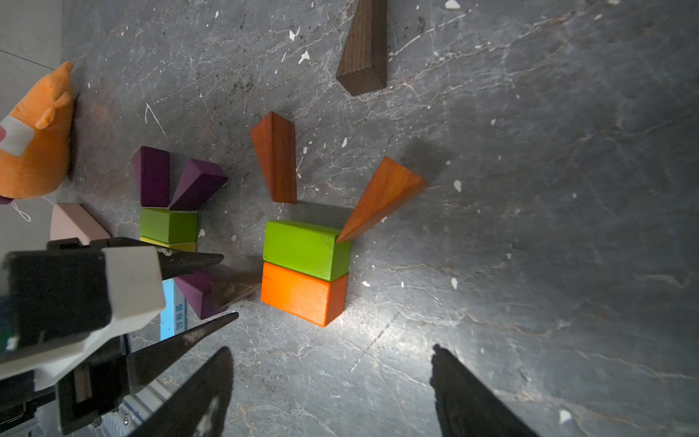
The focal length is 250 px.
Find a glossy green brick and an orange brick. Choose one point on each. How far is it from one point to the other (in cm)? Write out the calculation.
Glossy green brick: pixel (303, 248), depth ~ 17.2 cm
Orange brick: pixel (299, 292), depth ~ 17.4 cm
Gap in the image plane ~ 2.9 cm
Depth gap = 17.4 - 17.2 = 0.2 cm
Total distance = sqrt(gap in the image plane**2 + depth gap**2) = sqrt(2.9**2 + 0.2**2) = 2.9 cm
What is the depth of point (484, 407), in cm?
6.4
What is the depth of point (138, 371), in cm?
15.4
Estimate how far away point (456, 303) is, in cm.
15.4
